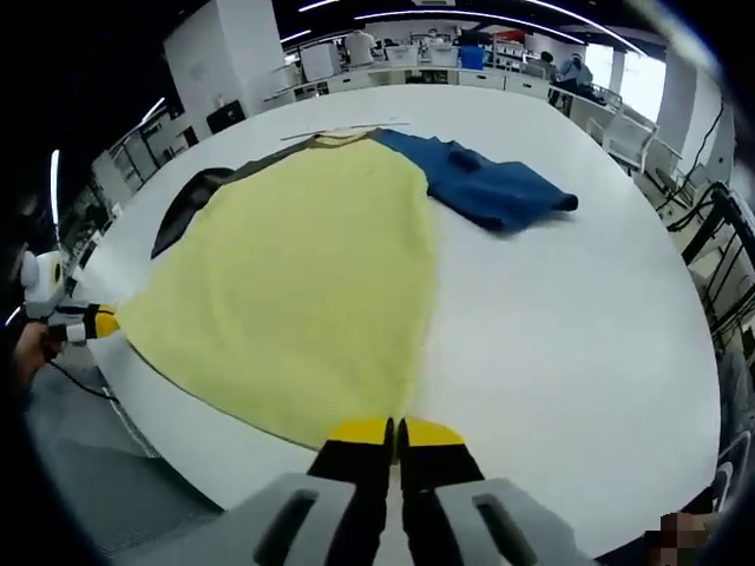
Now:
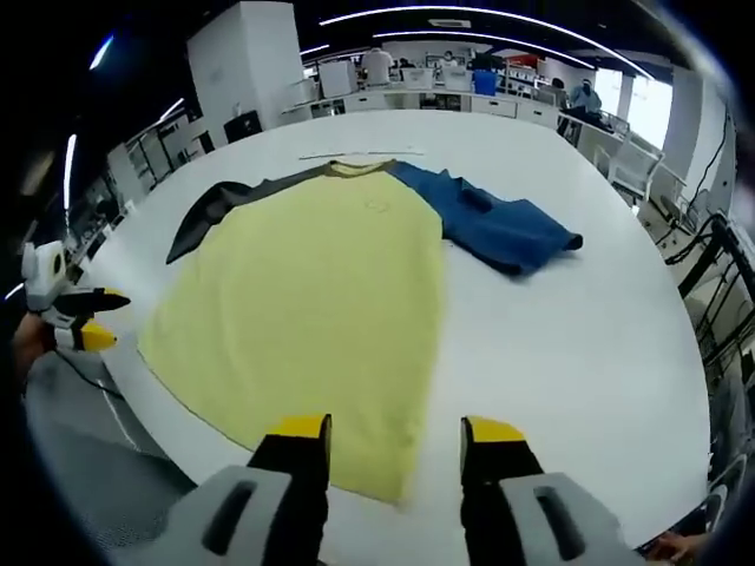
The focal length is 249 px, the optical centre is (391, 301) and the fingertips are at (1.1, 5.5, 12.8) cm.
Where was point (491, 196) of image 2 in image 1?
[480, 156]
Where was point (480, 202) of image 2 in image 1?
[469, 162]
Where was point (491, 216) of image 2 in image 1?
[480, 176]
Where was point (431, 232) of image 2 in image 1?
[419, 194]
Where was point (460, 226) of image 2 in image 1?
[449, 187]
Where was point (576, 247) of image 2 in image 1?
[571, 207]
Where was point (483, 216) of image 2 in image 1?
[472, 176]
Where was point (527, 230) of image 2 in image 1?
[519, 190]
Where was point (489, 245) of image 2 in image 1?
[479, 205]
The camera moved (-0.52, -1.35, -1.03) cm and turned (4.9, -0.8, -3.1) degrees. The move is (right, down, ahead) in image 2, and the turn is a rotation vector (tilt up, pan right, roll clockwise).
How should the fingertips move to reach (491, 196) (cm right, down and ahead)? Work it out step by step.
Match in image 1: (480, 156)
Lens distortion: too large to triangulate
Estimated depth: about 27.7 cm
Right of the camera: about 12.7 cm
Down from the camera: about -13.4 cm
From the fingertips = (right, down, depth) - fingertips = (12.7, -13.4, 27.7) - (1.1, 5.5, 12.8) = (11.6, -18.9, 14.9) cm
Is that point where the fingertips would close? no
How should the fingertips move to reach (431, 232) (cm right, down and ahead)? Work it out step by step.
Match in image 1: (419, 194)
Lens distortion: too large to triangulate
Estimated depth: about 24.4 cm
Right of the camera: about 4.0 cm
Down from the camera: about -7.0 cm
From the fingertips = (right, down, depth) - fingertips = (4.0, -7.0, 24.4) - (1.1, 5.5, 12.8) = (2.9, -12.5, 11.6) cm
Is that point where the fingertips would close? no
